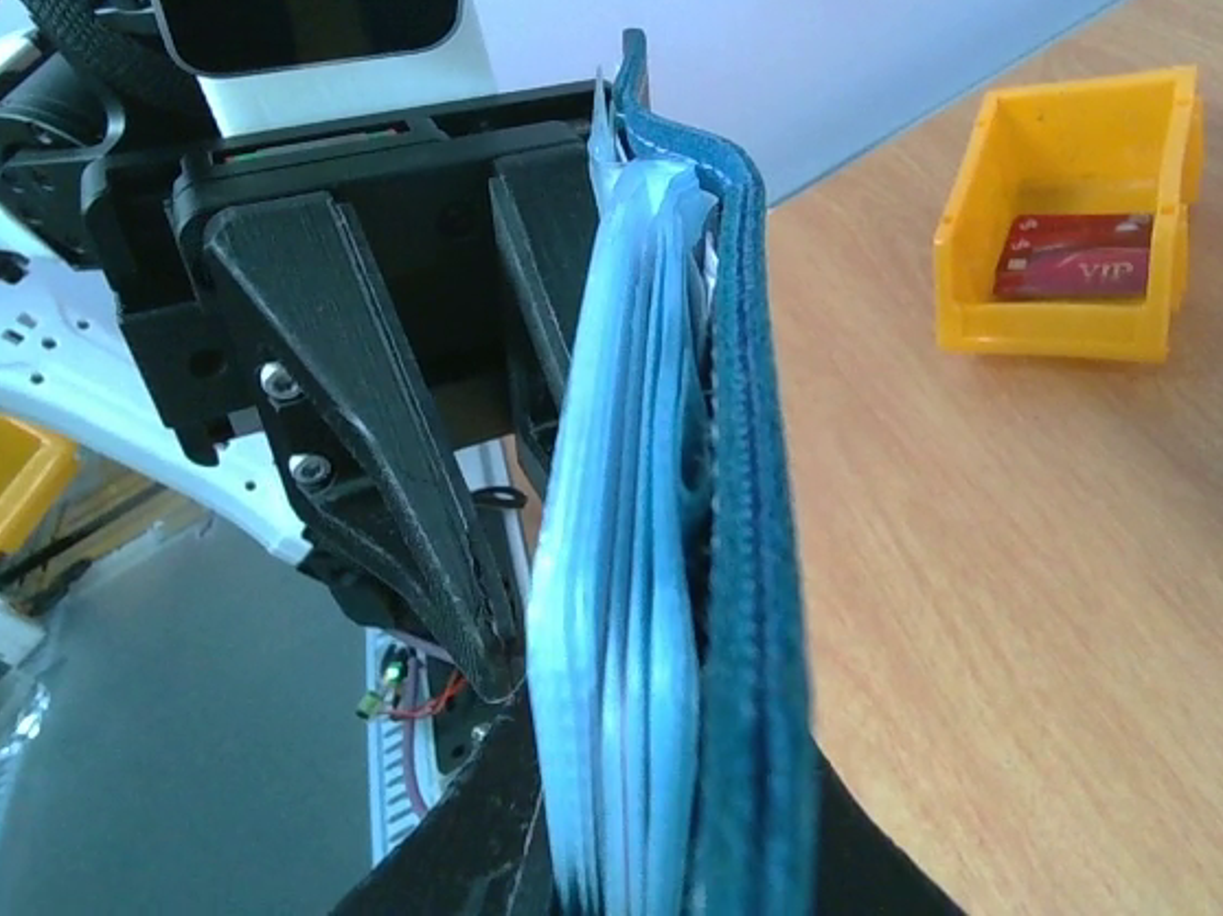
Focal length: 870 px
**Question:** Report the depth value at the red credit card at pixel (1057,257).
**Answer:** 53.9 centimeters

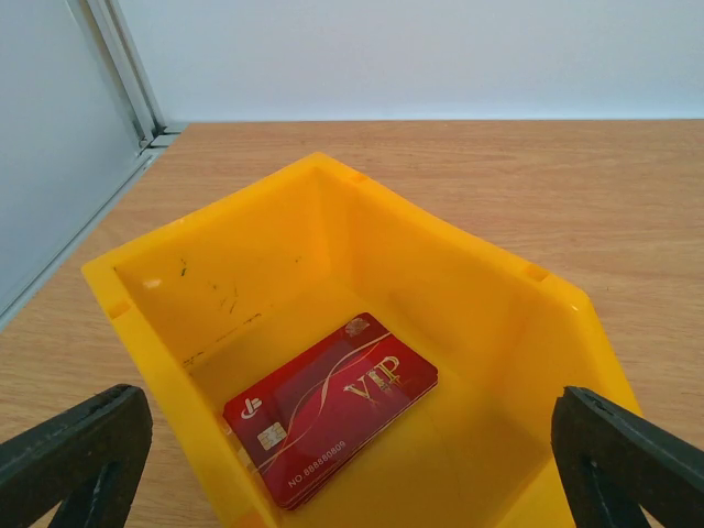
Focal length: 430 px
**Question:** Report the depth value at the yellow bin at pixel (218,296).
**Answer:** 20.4 centimeters

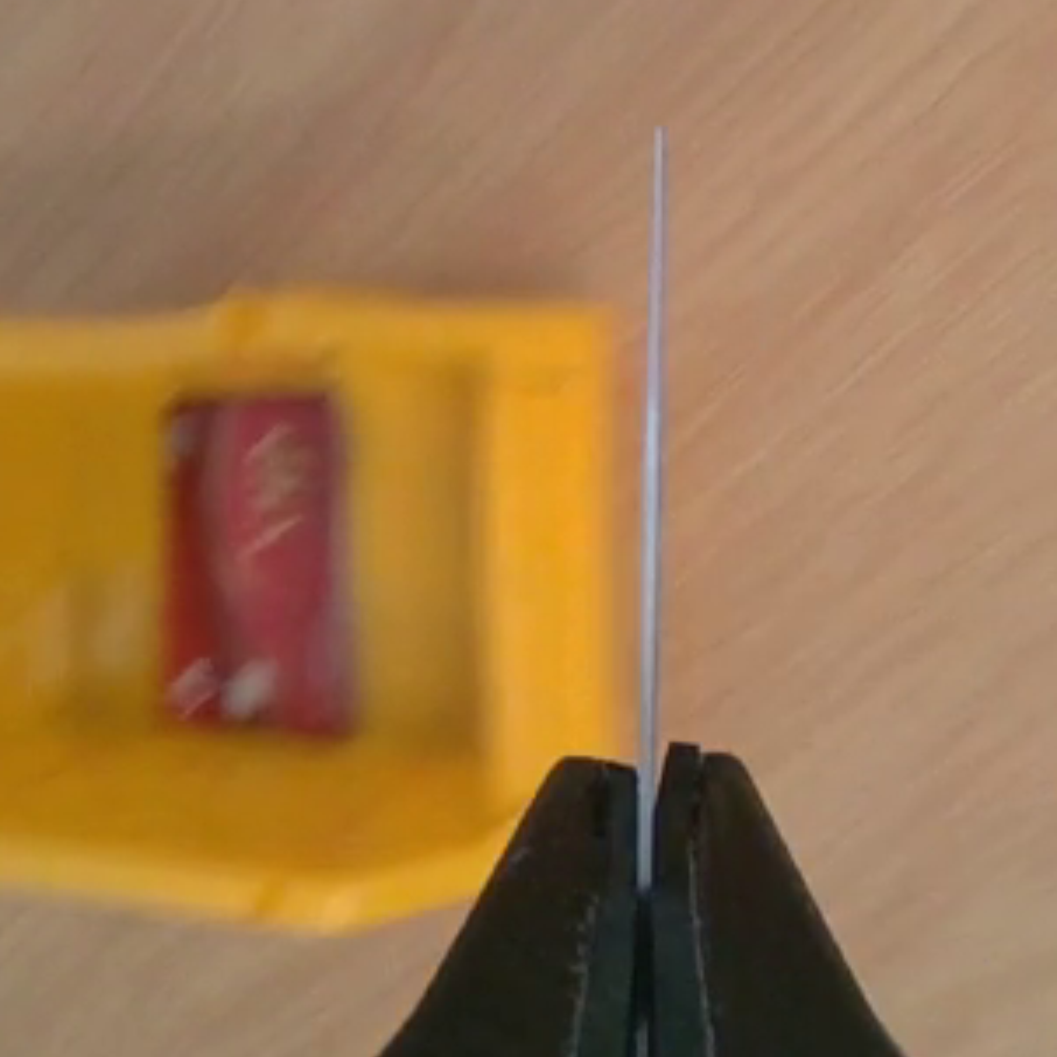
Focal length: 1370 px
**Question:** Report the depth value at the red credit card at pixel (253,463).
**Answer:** 34.8 centimeters

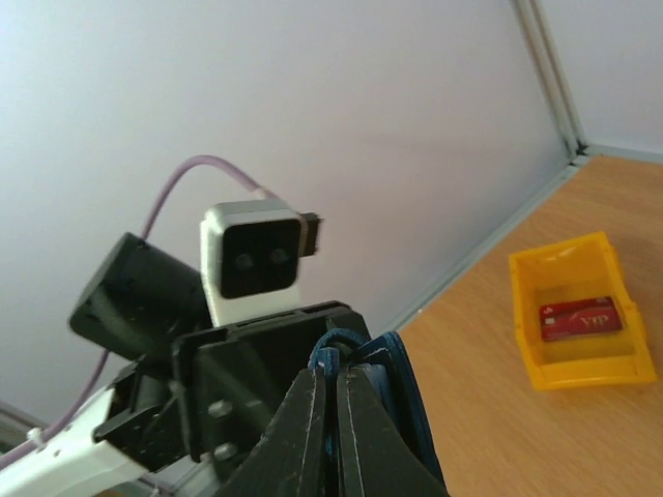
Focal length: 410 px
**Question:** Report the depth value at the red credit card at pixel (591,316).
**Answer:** 51.6 centimeters

